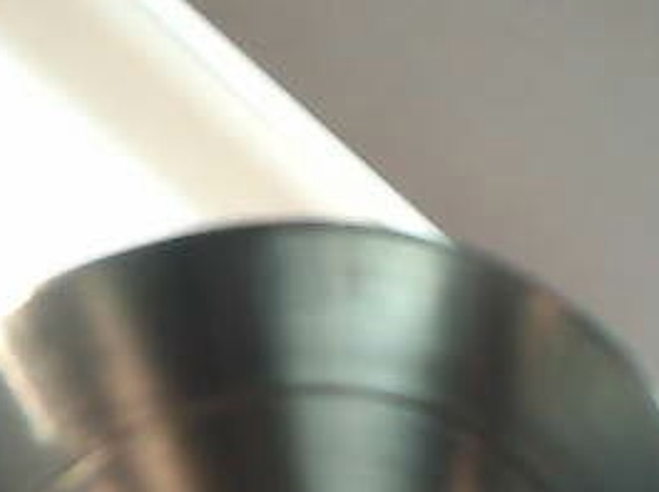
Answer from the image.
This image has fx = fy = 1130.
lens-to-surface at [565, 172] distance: 0.524 m
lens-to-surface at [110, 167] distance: 0.533 m
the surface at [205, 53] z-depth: 0.619 m
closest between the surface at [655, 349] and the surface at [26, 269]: The surface at [26, 269]
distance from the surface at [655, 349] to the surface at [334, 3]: 0.229 m
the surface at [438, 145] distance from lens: 0.553 m
